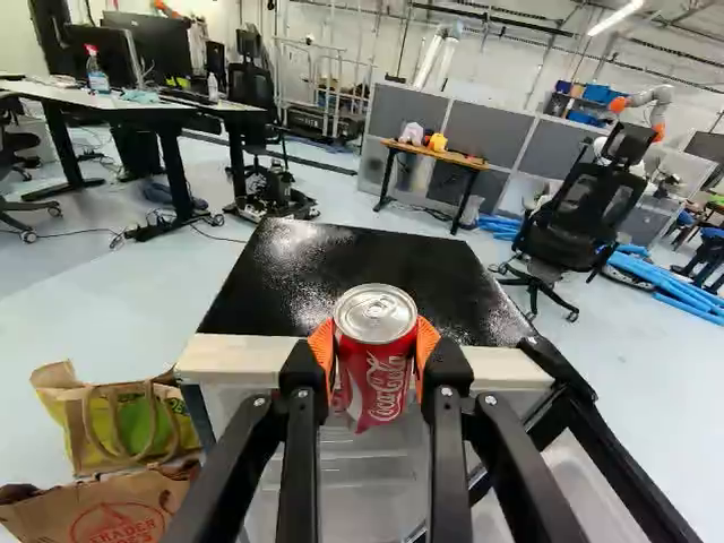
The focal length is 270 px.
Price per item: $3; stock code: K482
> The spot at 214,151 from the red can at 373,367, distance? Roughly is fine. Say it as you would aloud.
Four hundred sixty-eight centimetres
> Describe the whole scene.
A gripper with black fingers and orange tips holds a red Coca-Cola can in front of a low table with a shiny black top. Around it is a bright, open workspace with desks, monitors, office chairs, grey partitions and a robot arm in the background. Paper and yellow-green bags sit on the pale floor at the lower left.
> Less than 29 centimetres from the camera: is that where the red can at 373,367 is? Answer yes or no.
Yes
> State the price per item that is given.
The price per item is $3.
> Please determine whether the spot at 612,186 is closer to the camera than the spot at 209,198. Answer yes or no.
Yes
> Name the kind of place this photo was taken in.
A robotics lab or workshop
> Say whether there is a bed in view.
No, there is no bed in view.
